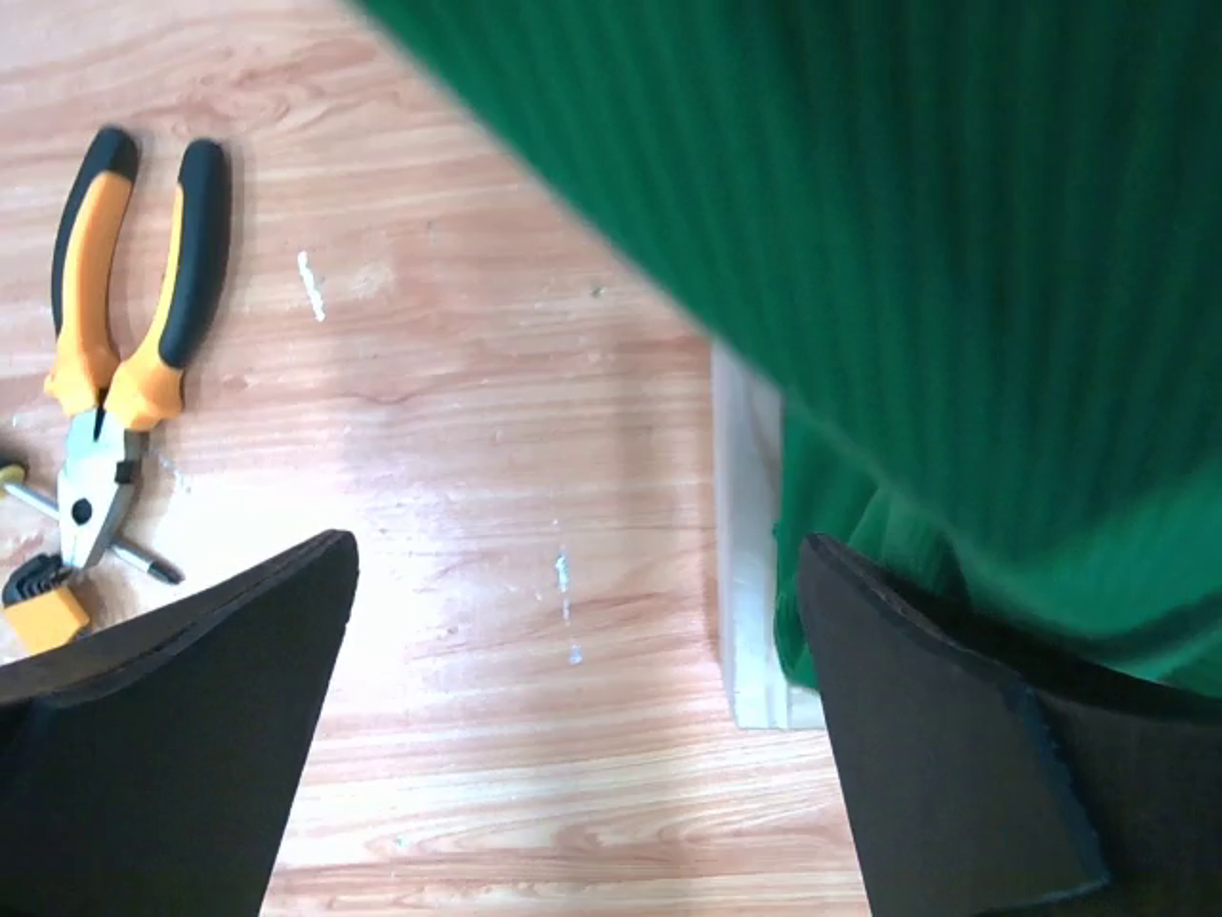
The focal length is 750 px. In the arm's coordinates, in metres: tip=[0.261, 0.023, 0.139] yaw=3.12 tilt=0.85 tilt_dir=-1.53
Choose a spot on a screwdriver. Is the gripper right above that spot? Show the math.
Screwdriver: pixel (149, 564)
Spot straight below the gripper: (609, 501)
Gap right in the image ≈ -0.177 m
Gap up in the image ≈ -0.027 m
Image right, in the arm's axes = (cos(yaw), sin(yaw)) = (cos(3.12), sin(3.12)) = (-1.000, 0.022)
Image up, in the arm's axes = (-sin(yaw), cos(yaw)) = (-0.022, -1.000)
Move = gap right × image right + gap up × image up = -0.177 × (-1.000, 0.022) + (-0.027) × (-0.022, -1.000) = (0.178, 0.023) m
Goal = tip + move = (0.261, 0.023) + (0.178, 0.023) = (0.439, 0.046) m
Length of the move = √(0.178² + 0.023²) = 0.179 m
Lined up (within 0.02 m)? 0.179 ≥ 0.02, so no
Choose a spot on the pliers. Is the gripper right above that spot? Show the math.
Pliers: pixel (111, 400)
Spot straight below the gripper: (609, 501)
Gap right in the image ≈ -0.180 m
Gap up in the image ≈ 0.035 m
Image right, in the arm's axes = (cos(yaw), sin(yaw)) = (cos(3.12), sin(3.12)) = (-1.000, 0.022)
Image up, in the arm's axes = (-sin(yaw), cos(yaw)) = (-0.022, -1.000)
Move = gap right × image right + gap up × image up = -0.180 × (-1.000, 0.022) + 0.035 × (-0.022, -1.000) = (0.179, -0.039) m
Goal = tip + move = (0.261, 0.023) + (0.179, -0.039) = (0.440, -0.016) m
Length of the move = √(0.179² + (-0.039)²) = 0.183 m
Lined up (within 0.02 m)? 0.183 ≥ 0.02, so no
